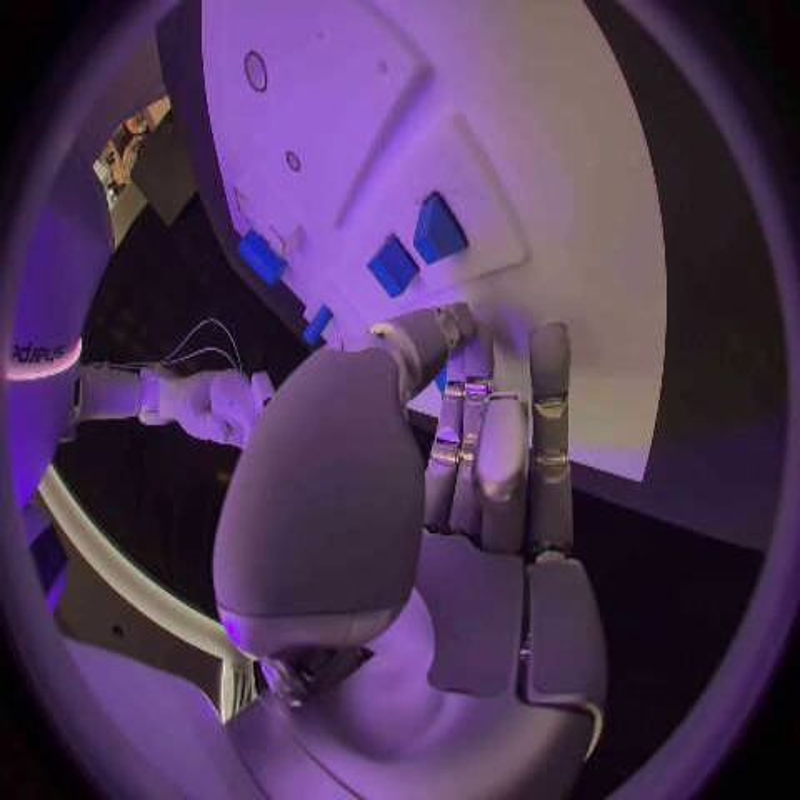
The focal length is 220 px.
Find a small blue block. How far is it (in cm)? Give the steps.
Location: (437, 234)
Endpoints: (422, 205), (447, 256)
Apparent span = sqrt((447 - 422)^2 + (256 - 205)^2) = 57 px
Real span ≈ 2.1 cm
Depth = focal length * real span / apparent span = 220 * 2.1 / 57 = 8.1 cm
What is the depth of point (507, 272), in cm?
9.2
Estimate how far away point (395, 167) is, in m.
0.08
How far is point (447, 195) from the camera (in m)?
0.08
